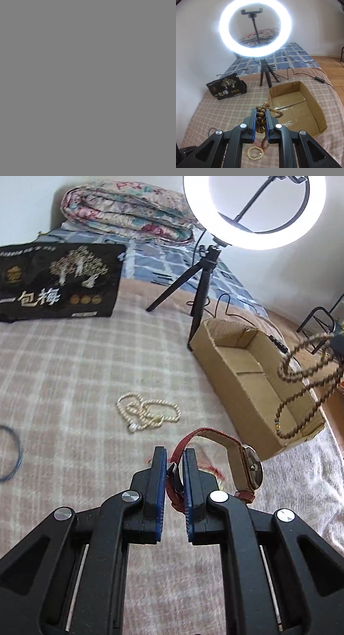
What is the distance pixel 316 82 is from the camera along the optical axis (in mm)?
387

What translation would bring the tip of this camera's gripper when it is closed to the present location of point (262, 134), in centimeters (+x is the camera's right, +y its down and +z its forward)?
(1.1, 14.8, 13.6)

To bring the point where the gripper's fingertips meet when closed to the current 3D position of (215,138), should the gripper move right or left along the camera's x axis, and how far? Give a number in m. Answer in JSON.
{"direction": "left", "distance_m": 0.041}

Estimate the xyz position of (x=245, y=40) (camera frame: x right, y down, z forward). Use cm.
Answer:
(-19.9, -61.1, 97.0)

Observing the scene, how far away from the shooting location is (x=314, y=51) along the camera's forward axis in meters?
1.304

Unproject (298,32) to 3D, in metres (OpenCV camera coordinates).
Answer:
(0.724, -1.005, 1.156)

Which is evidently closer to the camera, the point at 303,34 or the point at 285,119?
the point at 285,119

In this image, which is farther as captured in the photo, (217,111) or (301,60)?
(301,60)

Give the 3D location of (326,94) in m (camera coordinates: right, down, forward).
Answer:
(0.348, 0.045, 0.303)

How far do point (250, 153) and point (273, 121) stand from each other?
0.249 m

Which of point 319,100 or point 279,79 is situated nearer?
point 319,100

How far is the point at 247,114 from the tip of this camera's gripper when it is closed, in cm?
25.6

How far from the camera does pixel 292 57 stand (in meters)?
0.754

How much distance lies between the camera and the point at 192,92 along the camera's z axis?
46.7 cm

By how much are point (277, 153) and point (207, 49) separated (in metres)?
0.957

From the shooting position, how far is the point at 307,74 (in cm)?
46.6

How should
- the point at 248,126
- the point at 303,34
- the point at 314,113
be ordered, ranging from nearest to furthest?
the point at 248,126 < the point at 314,113 < the point at 303,34

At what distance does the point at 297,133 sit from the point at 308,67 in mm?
629

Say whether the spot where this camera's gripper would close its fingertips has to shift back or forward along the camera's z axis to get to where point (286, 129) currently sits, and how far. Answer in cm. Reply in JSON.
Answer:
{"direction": "back", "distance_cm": 6.0}

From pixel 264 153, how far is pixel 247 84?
0.427 meters

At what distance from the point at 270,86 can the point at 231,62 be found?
2.845ft

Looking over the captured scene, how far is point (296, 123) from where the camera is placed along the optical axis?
0.256 metres

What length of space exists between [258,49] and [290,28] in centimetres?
15.1

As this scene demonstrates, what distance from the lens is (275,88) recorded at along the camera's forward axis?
1.204ft

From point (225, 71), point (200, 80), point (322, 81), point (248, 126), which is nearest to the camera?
point (248, 126)

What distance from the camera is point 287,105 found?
0.332 m

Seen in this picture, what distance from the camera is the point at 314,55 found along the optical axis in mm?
1359
